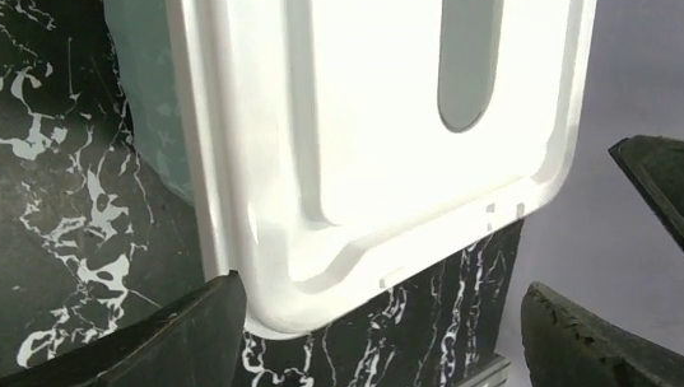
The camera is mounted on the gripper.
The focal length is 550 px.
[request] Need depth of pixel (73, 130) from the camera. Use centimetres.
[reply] about 28 cm
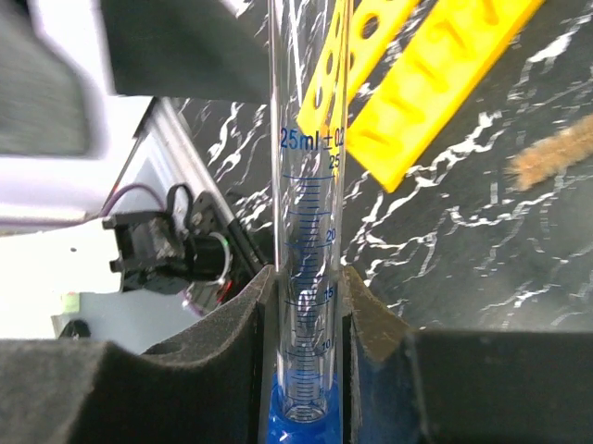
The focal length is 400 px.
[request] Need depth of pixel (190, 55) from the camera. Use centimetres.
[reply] about 15 cm
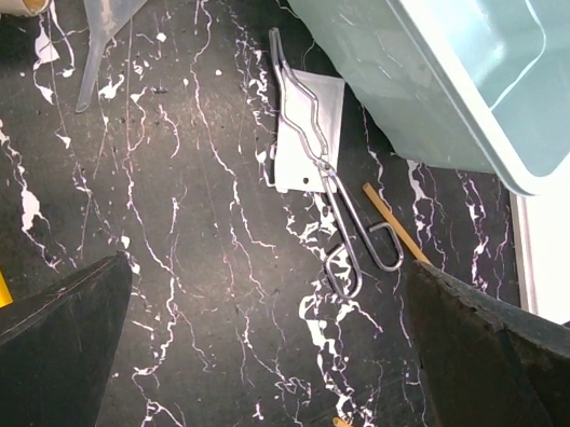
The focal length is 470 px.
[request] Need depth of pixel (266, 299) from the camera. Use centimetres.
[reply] about 39 cm
